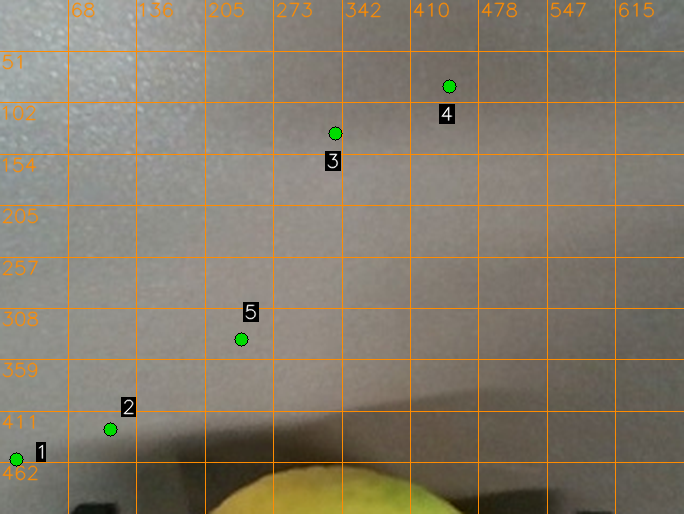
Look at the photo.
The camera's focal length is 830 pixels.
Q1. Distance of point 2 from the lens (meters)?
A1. 0.154 m

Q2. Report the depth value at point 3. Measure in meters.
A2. 0.138 m

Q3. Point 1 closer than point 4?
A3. no

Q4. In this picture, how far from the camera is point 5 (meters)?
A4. 0.148 m

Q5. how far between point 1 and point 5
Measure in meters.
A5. 0.048 m

